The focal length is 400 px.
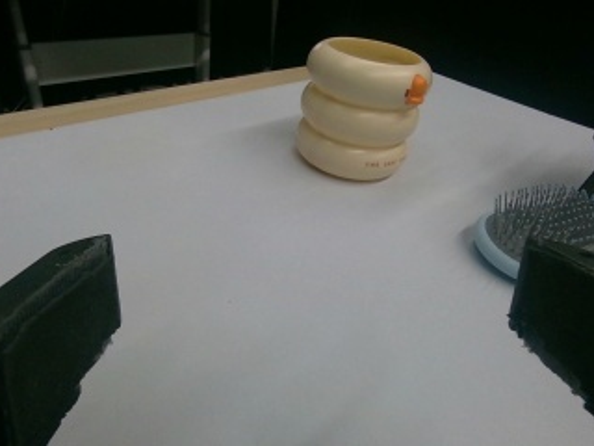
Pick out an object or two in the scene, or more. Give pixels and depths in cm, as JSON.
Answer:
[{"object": "hairbrush", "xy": [550, 223], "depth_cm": 27.2}]

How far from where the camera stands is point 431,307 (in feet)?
0.816

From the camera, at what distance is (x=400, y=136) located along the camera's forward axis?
333 millimetres

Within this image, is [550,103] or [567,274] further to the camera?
[550,103]

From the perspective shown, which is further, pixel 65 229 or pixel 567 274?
pixel 65 229

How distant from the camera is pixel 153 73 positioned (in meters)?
1.713

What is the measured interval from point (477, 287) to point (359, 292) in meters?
0.085

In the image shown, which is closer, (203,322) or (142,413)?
(142,413)

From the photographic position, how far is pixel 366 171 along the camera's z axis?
0.341 meters

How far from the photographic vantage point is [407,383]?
0.664 feet

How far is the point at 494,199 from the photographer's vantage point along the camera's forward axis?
1.228 feet

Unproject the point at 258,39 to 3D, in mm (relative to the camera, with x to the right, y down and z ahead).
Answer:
(-198, -941, 2061)

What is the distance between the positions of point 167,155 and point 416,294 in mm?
229

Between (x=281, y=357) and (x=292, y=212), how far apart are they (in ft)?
0.418

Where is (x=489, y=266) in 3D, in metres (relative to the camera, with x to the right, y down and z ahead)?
(0.136, 0.031, 0.292)

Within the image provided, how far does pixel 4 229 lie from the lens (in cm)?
23.6

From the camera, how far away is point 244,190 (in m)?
0.317

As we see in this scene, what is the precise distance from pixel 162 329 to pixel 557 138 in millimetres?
547
